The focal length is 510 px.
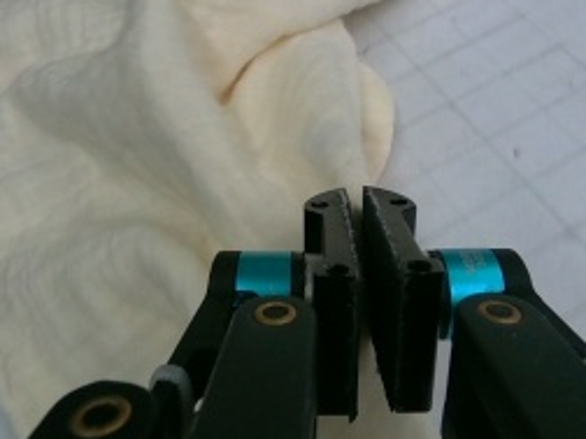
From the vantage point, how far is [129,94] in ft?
0.554

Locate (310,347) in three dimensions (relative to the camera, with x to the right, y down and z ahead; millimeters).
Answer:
(2, 16, 63)

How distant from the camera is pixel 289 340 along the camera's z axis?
64 millimetres

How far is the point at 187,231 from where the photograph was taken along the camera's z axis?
0.164 m

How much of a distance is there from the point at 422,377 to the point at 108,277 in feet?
0.357

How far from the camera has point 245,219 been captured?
15.2 cm

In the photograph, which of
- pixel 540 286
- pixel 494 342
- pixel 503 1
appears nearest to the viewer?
pixel 494 342

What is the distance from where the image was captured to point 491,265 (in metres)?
0.081

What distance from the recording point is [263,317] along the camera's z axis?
6.9cm

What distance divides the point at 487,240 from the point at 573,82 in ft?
0.230

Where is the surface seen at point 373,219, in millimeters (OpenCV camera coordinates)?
(16, 0, 101)

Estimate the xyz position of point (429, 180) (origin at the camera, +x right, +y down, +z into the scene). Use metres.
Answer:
(0.044, -0.013, 0.161)

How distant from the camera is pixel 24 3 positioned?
0.776 ft

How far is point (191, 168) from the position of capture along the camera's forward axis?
0.160 metres

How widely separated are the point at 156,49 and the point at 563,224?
0.141 m

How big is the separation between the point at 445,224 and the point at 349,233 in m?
0.068

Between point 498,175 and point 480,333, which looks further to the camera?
point 498,175

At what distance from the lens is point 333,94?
6.79 inches

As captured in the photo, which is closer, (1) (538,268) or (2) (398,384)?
(2) (398,384)

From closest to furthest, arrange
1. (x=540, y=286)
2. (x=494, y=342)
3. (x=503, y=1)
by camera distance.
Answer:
(x=494, y=342) < (x=540, y=286) < (x=503, y=1)

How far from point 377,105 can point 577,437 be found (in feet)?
0.456

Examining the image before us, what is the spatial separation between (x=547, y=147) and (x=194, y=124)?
11.4cm

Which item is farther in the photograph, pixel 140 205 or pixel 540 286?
pixel 140 205
